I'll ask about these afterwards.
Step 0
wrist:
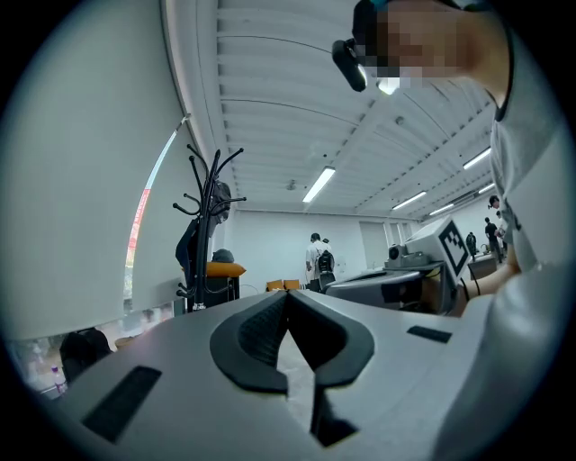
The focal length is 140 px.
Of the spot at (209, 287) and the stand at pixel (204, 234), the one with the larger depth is the spot at (209, 287).
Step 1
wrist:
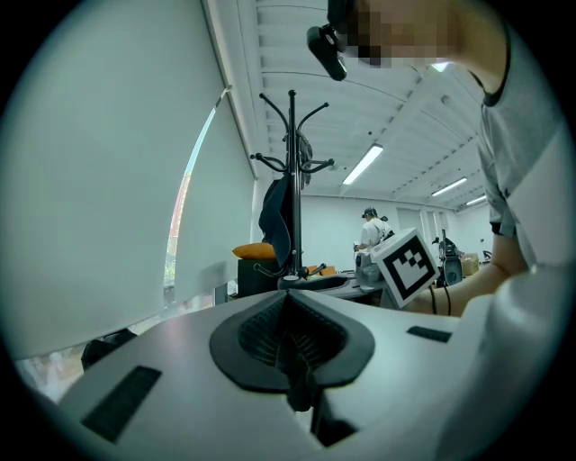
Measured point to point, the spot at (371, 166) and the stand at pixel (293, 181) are 9.8 feet apart.
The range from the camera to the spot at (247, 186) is 7.0 feet.
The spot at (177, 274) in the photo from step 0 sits 3.7 feet from the camera.
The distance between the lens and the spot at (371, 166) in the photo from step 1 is 8.2 feet.
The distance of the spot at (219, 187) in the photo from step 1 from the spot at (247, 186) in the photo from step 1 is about 3.4 feet.
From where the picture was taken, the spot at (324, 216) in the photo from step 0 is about 13.7 feet away.
